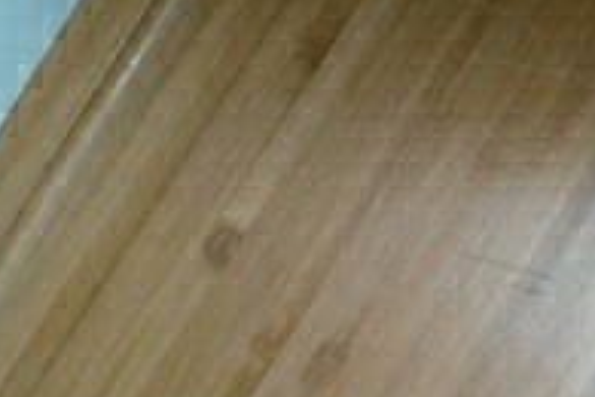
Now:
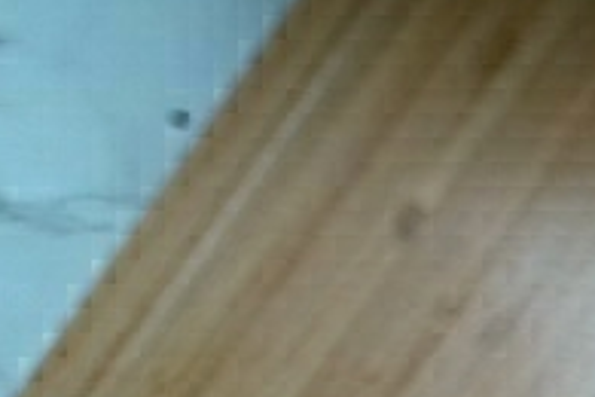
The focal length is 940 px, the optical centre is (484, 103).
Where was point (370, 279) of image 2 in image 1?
[181, 310]
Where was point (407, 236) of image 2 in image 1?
[219, 261]
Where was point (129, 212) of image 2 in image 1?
out of view
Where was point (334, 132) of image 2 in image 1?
[133, 147]
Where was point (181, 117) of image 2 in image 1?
out of view
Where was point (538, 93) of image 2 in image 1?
[361, 89]
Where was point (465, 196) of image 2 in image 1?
[284, 210]
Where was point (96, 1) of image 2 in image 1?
out of view
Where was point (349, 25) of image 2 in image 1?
[146, 25]
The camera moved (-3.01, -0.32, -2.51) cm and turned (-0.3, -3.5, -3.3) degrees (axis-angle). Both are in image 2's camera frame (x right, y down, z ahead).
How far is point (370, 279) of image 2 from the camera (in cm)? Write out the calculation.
Match in image 1: (181, 310)
Lens distortion: small
With the camera's turn undone = (181, 310) rotated by (0.3, 3.5, 3.3) degrees = (233, 285)
Disparity in x = 233 - 370 = -137 px
Pixels from centre = 233 - 484 = -251 px
Depth = (focal length * move right - pixels from centre * move ahead) / disparity = (940 * (-3.01) - (-251) * (-2.51)) / (-137) = (-2829.4 - 630.01) / (-137) = -3459.41 / (-137) = 25.3 cm
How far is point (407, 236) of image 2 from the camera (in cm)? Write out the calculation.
Match in image 1: (219, 261)
Lens distortion: small
With the camera's turn undone = (219, 261) rotated by (0.3, 3.5, 3.3) degrees = (272, 240)
Disparity in x = 272 - 407 = -135 px
Pixels from centre = 272 - 484 = -212 px
Depth = (focal length * move right - pixels from centre * move ahead) / disparity = (940 * (-3.01) - (-212) * (-2.51)) / (-135) = (-2829.4 - 532.12) / (-135) = -3361.52 / (-135) = 24.9 cm
